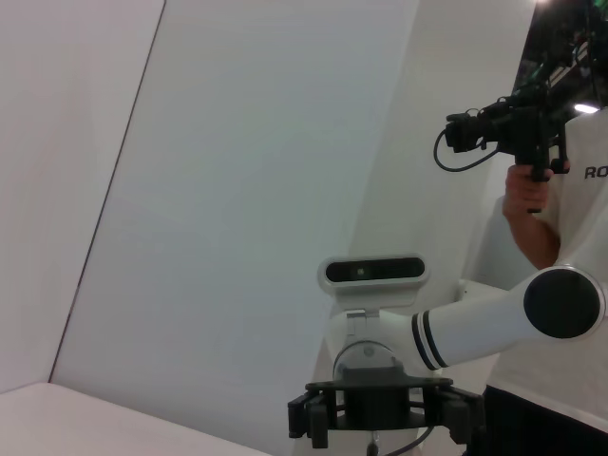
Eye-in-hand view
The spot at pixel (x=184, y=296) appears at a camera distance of 0.922 m.
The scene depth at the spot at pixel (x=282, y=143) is 0.931 m.
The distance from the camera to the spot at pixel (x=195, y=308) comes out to 0.922 m.
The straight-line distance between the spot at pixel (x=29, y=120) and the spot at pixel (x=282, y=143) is 0.378 m.
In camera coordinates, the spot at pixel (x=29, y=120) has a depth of 0.693 m.
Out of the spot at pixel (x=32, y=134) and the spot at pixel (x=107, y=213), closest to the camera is the spot at pixel (x=32, y=134).
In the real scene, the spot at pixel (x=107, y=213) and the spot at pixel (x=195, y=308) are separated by 0.206 m, point to point.
